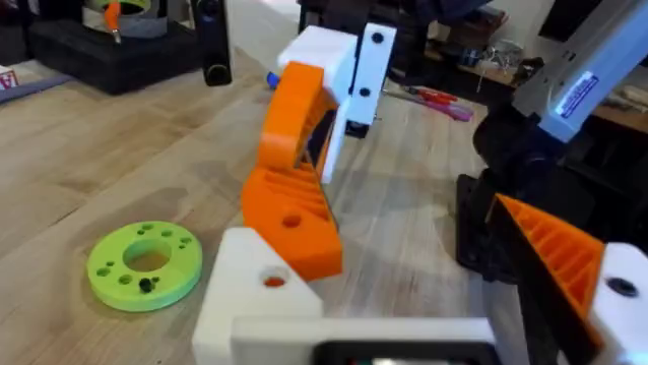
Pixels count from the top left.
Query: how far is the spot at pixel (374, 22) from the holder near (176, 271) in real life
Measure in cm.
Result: I get 24.5 cm.
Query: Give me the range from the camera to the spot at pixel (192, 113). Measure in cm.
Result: Depth: 56.8 cm.
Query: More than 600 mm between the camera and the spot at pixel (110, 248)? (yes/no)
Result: No.
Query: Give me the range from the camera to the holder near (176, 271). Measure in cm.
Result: Looks like 30.8 cm.
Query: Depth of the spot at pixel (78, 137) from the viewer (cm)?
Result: The depth is 45.8 cm.
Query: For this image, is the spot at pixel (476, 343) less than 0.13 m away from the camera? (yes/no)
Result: Yes.
